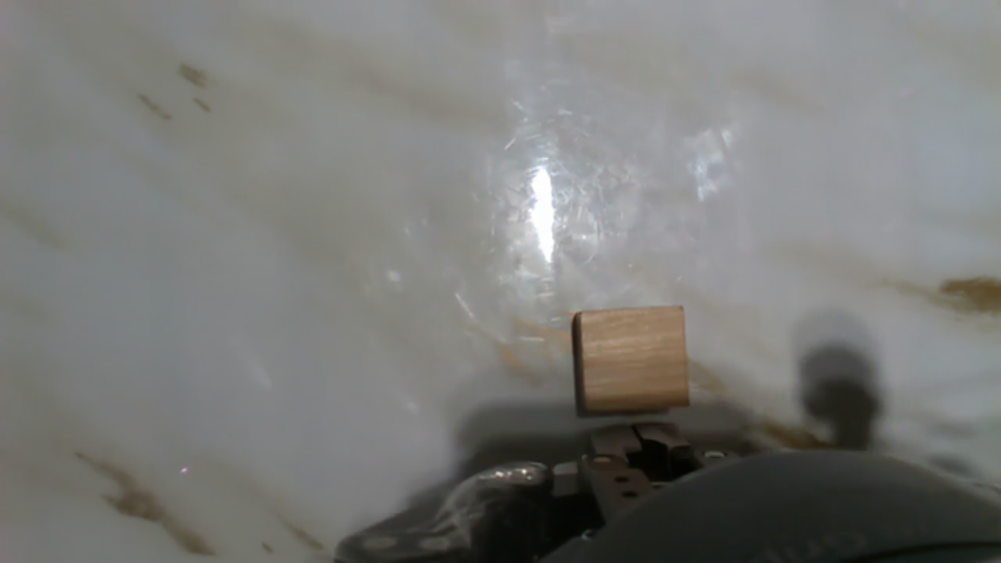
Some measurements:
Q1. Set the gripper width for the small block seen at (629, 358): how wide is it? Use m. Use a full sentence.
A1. The small block seen at (629, 358) is roughly 0.03 metres across.

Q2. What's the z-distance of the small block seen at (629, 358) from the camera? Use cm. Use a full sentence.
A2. Measured from the camera, the small block seen at (629, 358) is 21 centimetres away.

